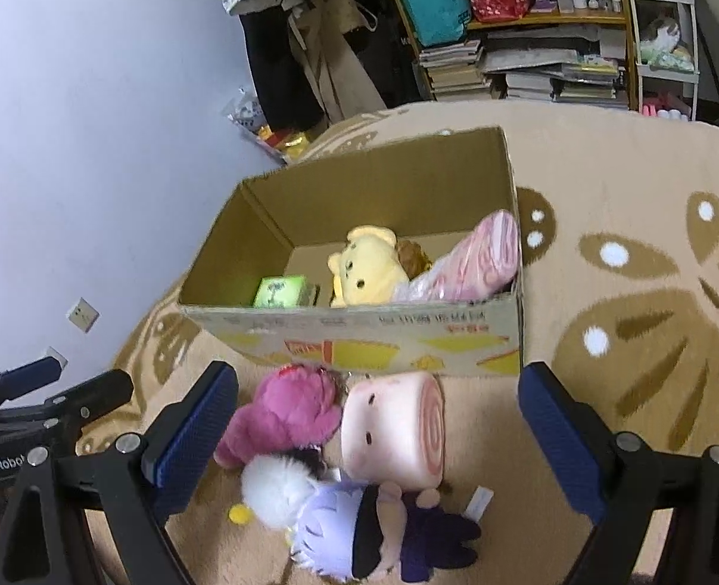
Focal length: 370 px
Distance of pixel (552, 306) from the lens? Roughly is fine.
Measured from the camera, pixel (552, 306) is 26 cm away.
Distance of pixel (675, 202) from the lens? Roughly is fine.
Measured from the camera, pixel (675, 202) is 25 cm away.
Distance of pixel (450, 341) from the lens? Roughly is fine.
Measured from the camera, pixel (450, 341) is 21 cm away.
